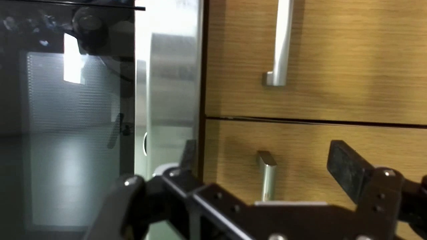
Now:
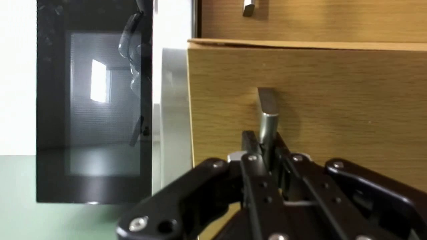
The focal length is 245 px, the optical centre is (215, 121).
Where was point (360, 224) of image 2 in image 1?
on the gripper
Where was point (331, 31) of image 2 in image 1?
[375, 109]
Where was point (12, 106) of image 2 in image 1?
out of view
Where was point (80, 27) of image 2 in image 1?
[38, 45]
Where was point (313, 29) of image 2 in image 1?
[352, 106]
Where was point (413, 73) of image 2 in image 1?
out of view
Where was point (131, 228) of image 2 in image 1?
on the gripper
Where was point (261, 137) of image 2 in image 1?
moved
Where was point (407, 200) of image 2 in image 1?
on the gripper
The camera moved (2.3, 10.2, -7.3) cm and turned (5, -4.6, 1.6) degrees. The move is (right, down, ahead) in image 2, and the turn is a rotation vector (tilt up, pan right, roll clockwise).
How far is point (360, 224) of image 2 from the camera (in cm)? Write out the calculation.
Same point in image 1: it moves with the camera, so can't triangulate
Estimated depth ≈ 7.5 cm
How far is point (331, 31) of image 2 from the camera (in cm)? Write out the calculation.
Same point in image 1: (375, 109)
Lens distortion: small
Without the rotation = (375, 109) rotated by (-5, 4.6, -1.6) degrees = (404, 125)
Parallax in y = 125 − 31 = 94 px
Pixels from centre = 125 − 121 = 4 px
Depth = (focal length × move down − pixels from centre × move ahead) / parallax = (245 × 10.2 − 4 × (-7.3)) / 94 = (2499 − (-29.2)) / 94 = 2528.2 / 94 = 26.9 cm
